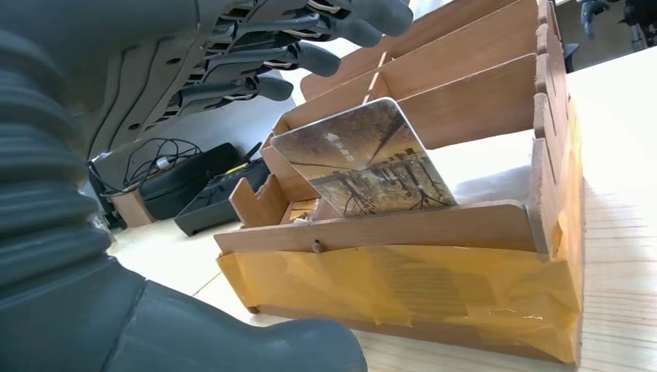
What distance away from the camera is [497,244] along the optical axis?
10.4cm

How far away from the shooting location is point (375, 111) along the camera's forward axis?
9.0 cm

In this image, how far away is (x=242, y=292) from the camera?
0.21 m

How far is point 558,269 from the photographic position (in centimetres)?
9.7
